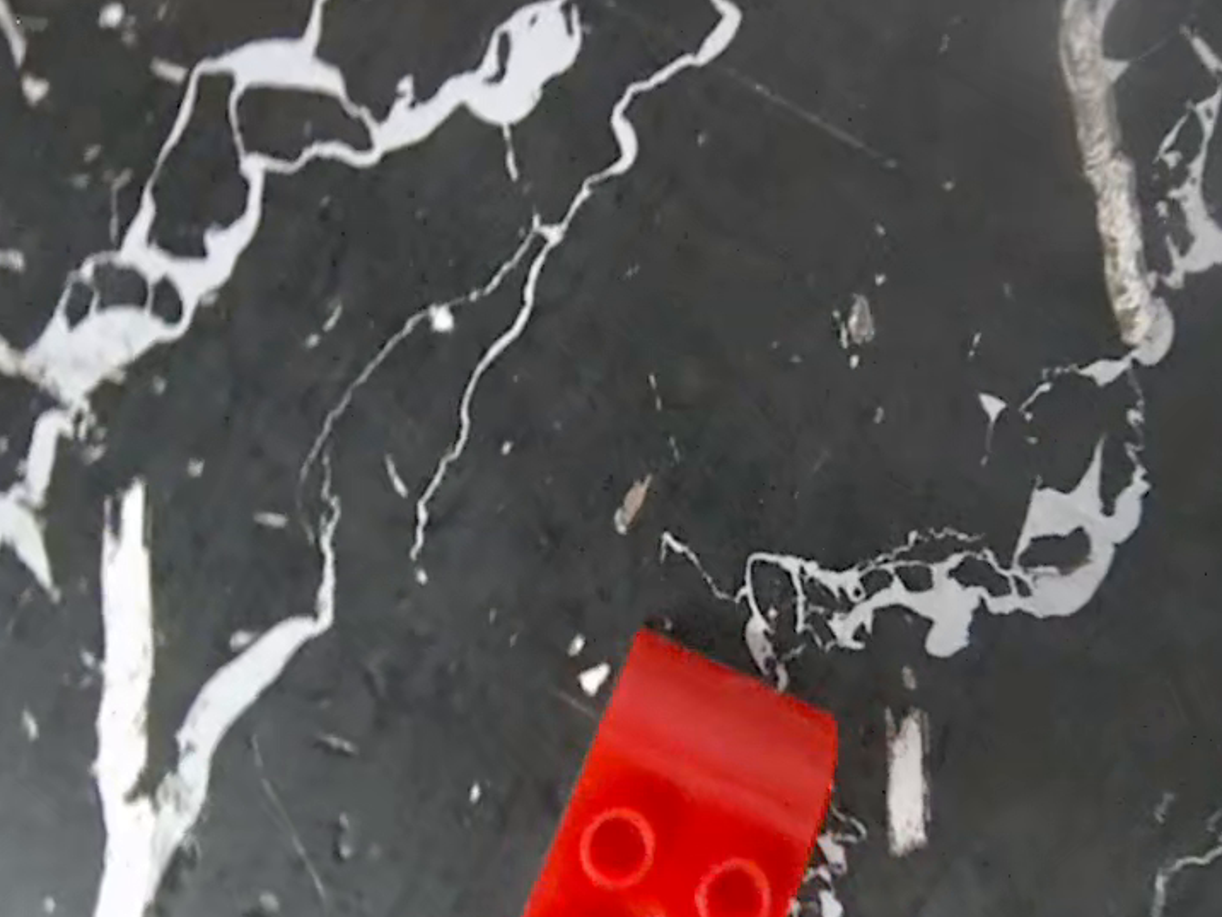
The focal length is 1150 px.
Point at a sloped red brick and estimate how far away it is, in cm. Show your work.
Location: (666, 888)
Endpoints: (562, 817), (791, 911)
Span in pixels = √((791 − 562)² + (911 − 817)²) = 248 px
Physical span ≈ 3.1 cm
Depth = focal length × physical span ÷ span in pixels = 1150 × 3.1 ÷ 248 = 14.4 cm
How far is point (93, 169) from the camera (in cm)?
16.4
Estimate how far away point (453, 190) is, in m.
0.17
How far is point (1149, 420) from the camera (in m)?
0.18
